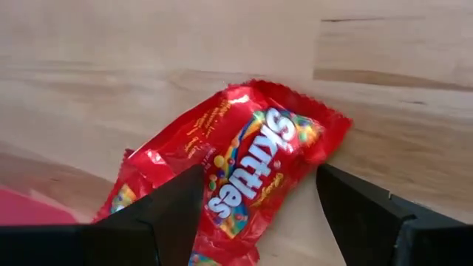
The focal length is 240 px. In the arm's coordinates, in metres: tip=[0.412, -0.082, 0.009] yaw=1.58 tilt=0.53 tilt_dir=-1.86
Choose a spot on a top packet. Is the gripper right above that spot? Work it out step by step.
Top packet: pixel (247, 166)
Spot straight below the gripper: (264, 173)
Gap right in the image: about -0.004 m
Gap up in the image: about 0.005 m
Image right, in the arm's axes = (cos(yaw), sin(yaw)) = (cos(1.58), sin(1.58)) = (-0.009, 1.000)
Image up, in the arm's axes = (-sin(yaw), cos(yaw)) = (-1.000, -0.009)
Move = gap right * image right + gap up * image up = -0.004 * (-0.009, 1.000) + 0.005 * (-1.000, -0.009) = (-0.005, -0.004) m
Target = tip + move = (0.412, -0.082) + (-0.005, -0.004) = (0.407, -0.086) m
Distance to move = sqrt((-0.005)^2 + (-0.004)^2) = 0.006 m
Lined up (within 0.02 m)? 0.006 < 0.02, so yes
